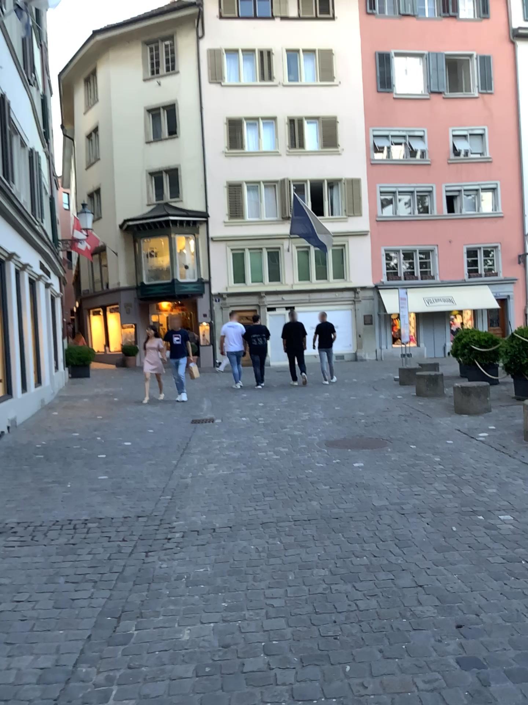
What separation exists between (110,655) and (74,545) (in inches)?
54.9

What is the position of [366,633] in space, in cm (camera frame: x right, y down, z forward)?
(43, 120, 244)

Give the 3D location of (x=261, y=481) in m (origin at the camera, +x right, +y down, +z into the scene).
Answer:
(-0.01, 1.15, 4.91)

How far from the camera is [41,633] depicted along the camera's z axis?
2621mm

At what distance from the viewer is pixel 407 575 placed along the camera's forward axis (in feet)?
9.72

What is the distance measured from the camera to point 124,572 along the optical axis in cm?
324

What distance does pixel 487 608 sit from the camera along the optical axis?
8.50ft

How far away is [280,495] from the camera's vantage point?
4.50 meters

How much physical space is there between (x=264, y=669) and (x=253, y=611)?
0.46 metres

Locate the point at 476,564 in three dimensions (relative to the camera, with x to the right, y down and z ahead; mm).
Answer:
(1111, 1145, 3062)

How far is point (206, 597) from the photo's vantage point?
9.42 feet

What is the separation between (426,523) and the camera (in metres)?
3.71

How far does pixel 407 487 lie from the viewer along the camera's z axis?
14.7 feet

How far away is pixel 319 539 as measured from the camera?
3.54m
